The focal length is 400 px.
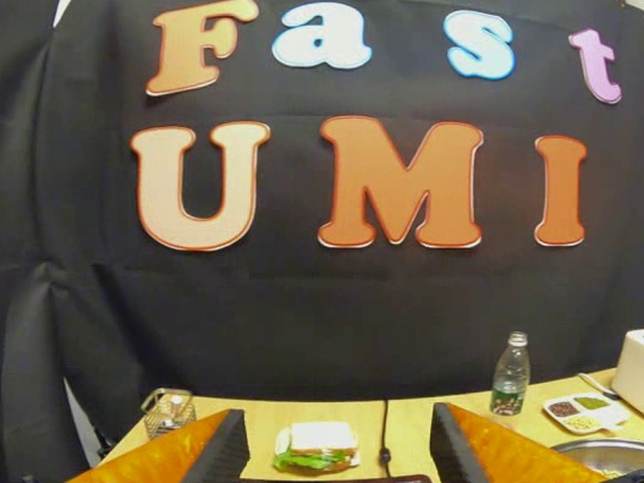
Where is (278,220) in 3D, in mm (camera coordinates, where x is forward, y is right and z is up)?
(838, -95, 51)

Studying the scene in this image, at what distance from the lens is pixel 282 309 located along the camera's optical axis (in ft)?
2.708

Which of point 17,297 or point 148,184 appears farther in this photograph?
point 148,184

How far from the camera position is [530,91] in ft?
2.832

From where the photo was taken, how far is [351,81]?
86.9 centimetres

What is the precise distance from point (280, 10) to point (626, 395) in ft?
4.538

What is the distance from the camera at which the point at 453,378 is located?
830mm

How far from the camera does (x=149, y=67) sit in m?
0.886

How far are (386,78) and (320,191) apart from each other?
36.4 cm

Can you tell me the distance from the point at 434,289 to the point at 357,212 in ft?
0.832

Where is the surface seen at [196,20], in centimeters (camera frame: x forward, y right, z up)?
(89.7, -36.0, 70.7)

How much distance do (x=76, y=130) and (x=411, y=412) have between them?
3.707 ft

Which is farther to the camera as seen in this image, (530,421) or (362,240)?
(362,240)

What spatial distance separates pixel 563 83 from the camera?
0.867 meters

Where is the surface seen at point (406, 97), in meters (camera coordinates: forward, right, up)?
(0.862, 0.200, 0.392)

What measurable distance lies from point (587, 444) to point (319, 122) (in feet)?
2.979

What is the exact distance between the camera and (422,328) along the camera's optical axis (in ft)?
2.677

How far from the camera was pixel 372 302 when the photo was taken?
2.684 ft

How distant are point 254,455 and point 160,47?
1106 mm

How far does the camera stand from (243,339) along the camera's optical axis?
2.709ft
